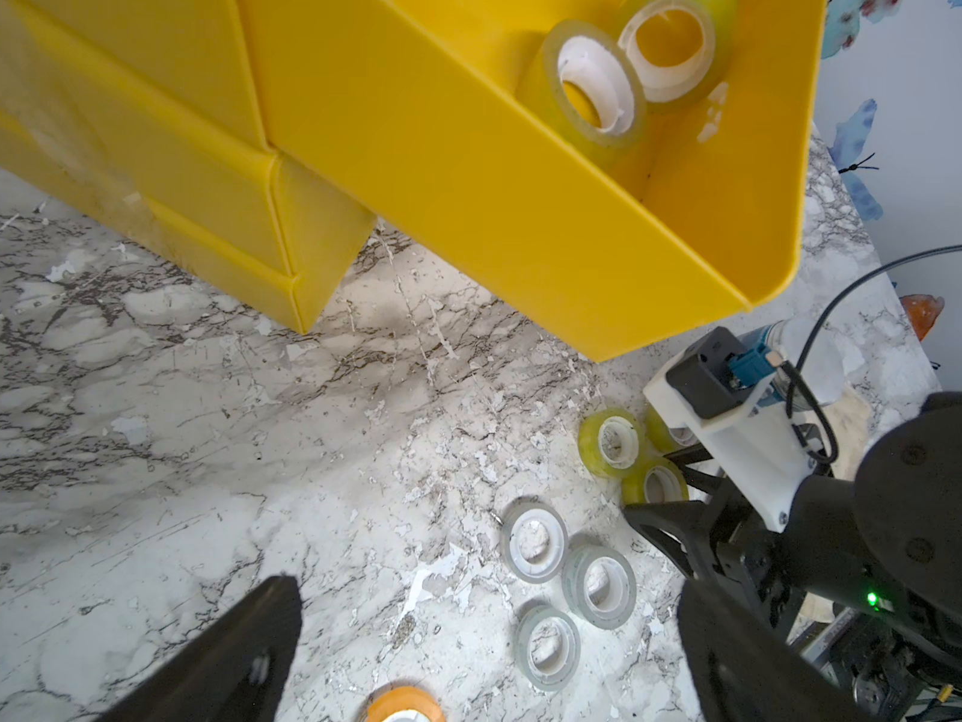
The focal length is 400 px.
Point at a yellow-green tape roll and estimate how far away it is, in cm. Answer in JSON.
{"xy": [581, 58], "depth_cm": 14.6}
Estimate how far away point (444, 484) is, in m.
0.262
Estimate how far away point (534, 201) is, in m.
0.091
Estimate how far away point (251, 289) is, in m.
0.208
